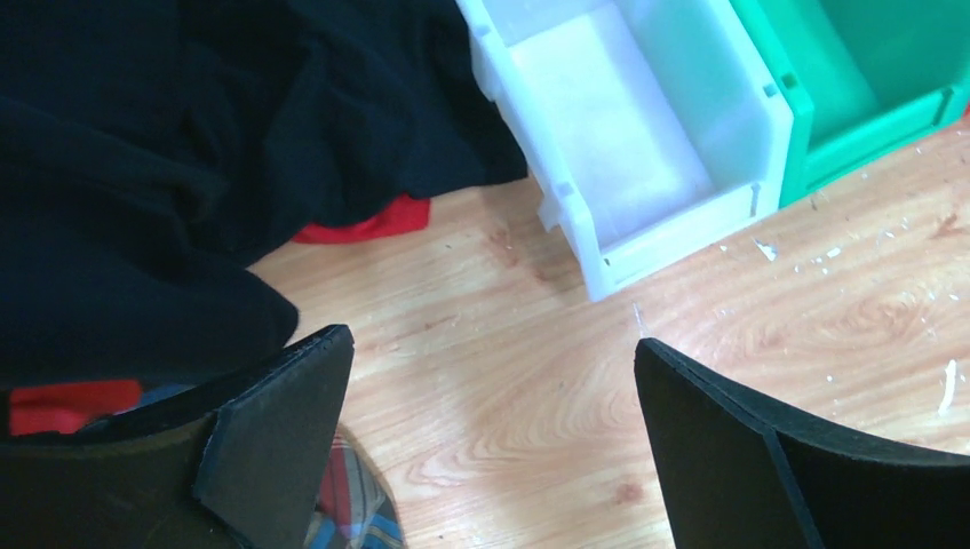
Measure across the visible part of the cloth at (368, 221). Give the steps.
True size ≈ 8.4 cm
Opposite edges: (293, 238), (429, 209)
Size in the image = √((429 - 293)² + (238 - 209)²) = 139 px
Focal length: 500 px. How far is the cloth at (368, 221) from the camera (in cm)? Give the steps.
Depth = focal length × true size / size in the image = 500 × 8.4 / 139 = 30.2 cm
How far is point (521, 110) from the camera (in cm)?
23.9
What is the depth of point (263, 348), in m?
0.19
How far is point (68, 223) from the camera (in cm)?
11.8
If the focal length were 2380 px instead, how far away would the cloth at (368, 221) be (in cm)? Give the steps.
Depth = focal length × true size / size in the image = 2380 × 8.4 / 139 = 143.8 cm
